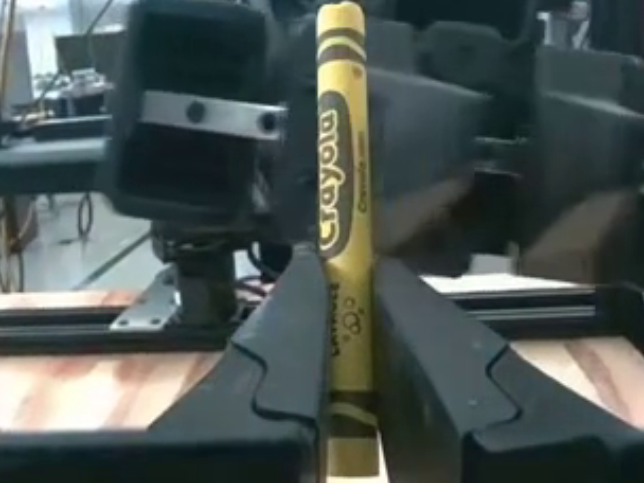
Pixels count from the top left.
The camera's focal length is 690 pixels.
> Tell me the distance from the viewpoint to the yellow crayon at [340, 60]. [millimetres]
Approx. 118 millimetres
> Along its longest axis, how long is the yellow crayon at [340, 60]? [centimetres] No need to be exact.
Approx. 8 centimetres
